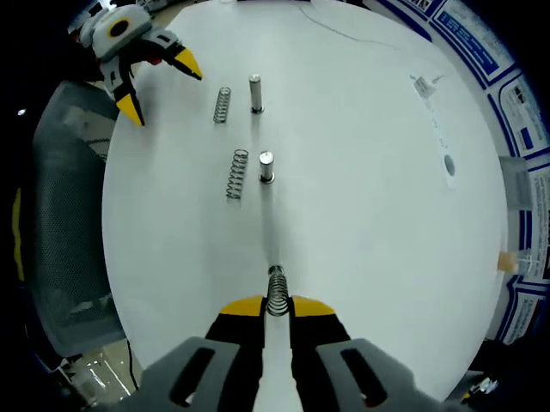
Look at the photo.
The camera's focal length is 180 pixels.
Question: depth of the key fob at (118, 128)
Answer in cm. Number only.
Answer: Not in view

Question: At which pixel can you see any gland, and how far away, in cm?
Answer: Gland not visible

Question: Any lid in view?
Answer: No

